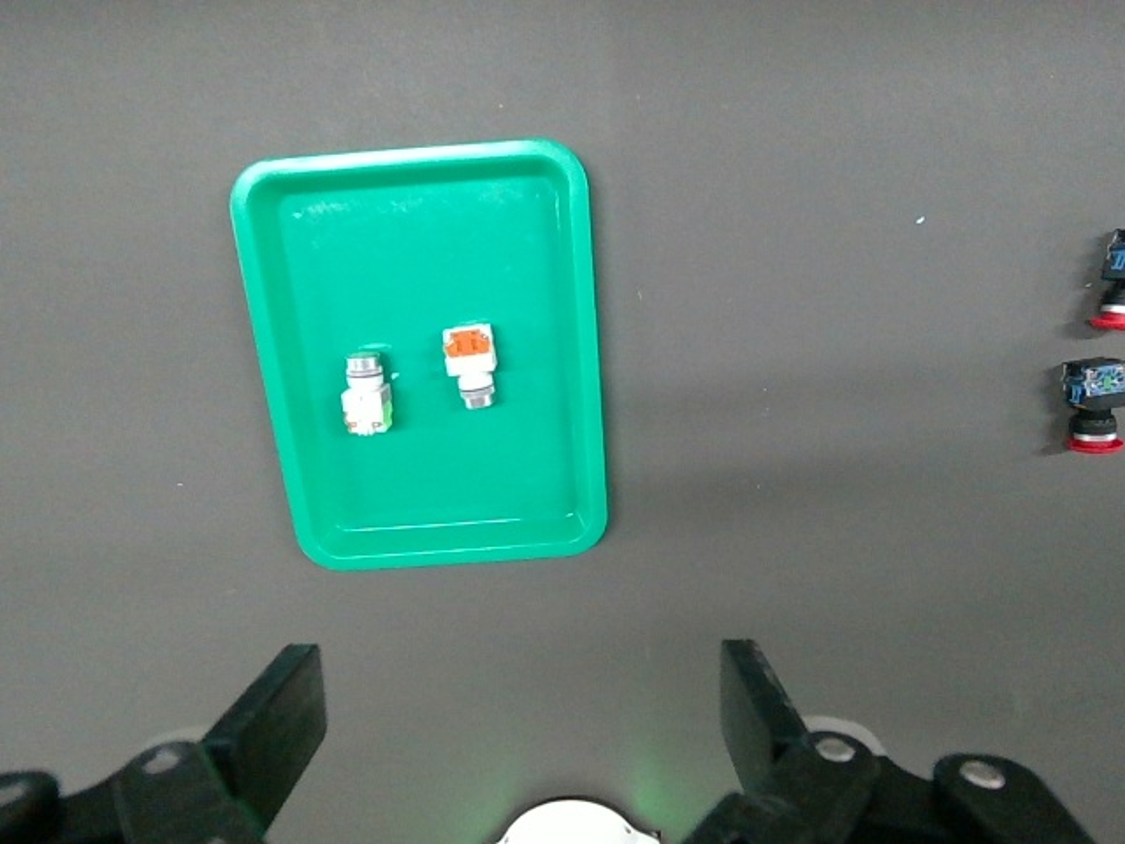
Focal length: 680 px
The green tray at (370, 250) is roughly 0.261 m across.
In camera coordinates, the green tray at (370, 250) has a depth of 0.533 m.
